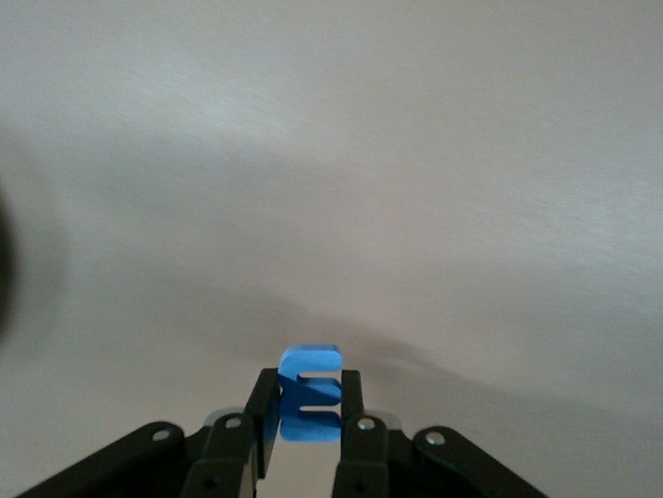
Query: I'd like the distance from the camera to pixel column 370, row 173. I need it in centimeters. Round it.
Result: 20 cm
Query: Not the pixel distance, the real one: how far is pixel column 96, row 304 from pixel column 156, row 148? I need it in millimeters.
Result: 99 mm
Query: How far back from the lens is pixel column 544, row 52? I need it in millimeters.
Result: 179 mm
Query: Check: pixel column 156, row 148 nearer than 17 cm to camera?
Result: No
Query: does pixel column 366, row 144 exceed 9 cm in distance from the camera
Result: Yes
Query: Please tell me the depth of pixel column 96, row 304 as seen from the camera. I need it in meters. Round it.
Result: 0.24 m
